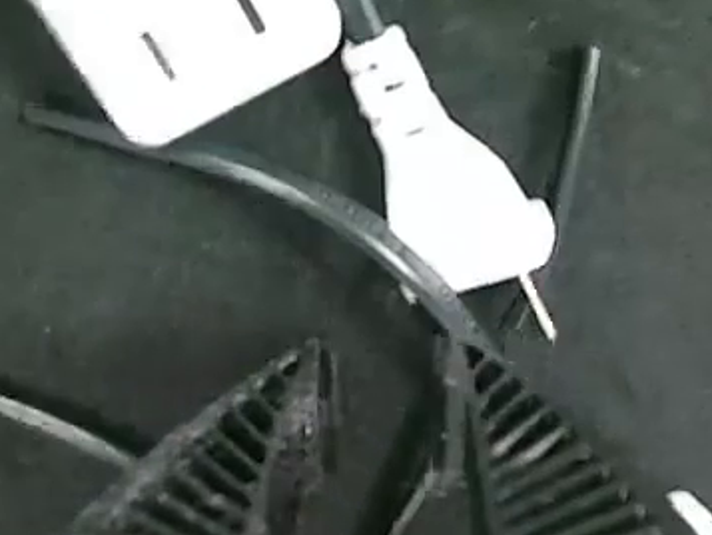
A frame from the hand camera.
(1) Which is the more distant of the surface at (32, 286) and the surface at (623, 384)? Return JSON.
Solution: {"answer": "surface at (623, 384)"}
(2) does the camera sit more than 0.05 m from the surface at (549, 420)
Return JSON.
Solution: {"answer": true}
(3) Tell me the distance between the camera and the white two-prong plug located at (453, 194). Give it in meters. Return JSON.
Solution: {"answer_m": 0.138}
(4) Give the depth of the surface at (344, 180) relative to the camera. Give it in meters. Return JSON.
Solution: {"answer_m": 0.142}
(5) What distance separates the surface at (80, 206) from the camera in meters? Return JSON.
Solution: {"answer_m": 0.138}
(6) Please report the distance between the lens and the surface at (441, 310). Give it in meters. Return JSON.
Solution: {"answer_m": 0.139}
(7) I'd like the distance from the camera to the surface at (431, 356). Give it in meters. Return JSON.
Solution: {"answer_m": 0.158}
